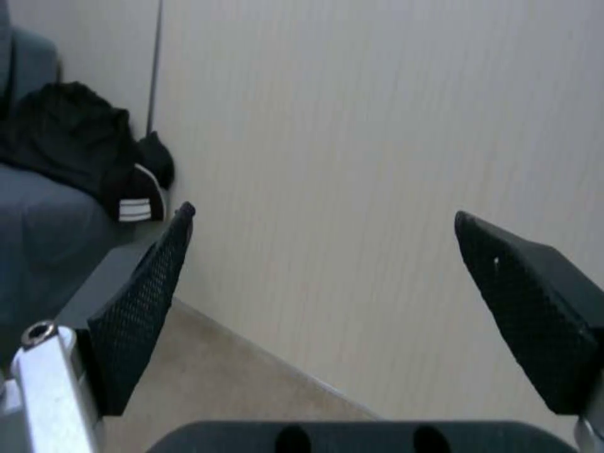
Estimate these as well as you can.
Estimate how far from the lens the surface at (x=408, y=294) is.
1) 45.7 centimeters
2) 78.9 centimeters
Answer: 2
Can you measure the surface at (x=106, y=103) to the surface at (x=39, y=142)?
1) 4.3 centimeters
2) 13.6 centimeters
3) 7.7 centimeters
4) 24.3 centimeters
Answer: 4
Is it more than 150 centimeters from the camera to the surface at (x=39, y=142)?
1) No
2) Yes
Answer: 1
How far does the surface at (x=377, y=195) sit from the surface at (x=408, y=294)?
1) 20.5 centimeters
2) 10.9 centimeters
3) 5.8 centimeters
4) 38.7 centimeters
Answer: 1
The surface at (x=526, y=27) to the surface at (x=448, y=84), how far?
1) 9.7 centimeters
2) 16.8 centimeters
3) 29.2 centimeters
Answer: 2
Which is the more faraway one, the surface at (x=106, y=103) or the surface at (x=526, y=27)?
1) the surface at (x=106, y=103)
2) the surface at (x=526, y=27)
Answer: 1
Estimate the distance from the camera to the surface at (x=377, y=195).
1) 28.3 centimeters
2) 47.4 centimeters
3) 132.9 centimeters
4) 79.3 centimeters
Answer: 4
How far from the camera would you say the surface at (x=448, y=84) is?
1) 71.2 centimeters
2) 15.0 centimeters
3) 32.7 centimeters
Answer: 1
